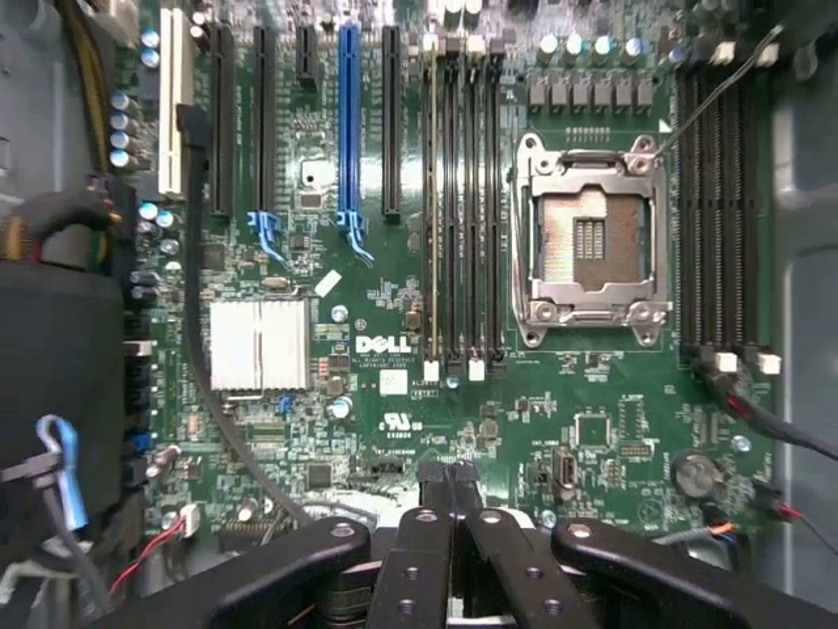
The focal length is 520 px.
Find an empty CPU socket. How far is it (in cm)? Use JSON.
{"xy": [588, 241], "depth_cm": 24.9}
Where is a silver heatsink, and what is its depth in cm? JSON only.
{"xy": [259, 343], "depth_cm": 24.1}
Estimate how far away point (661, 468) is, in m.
0.250
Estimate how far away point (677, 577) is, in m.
0.085
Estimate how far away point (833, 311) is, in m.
0.219
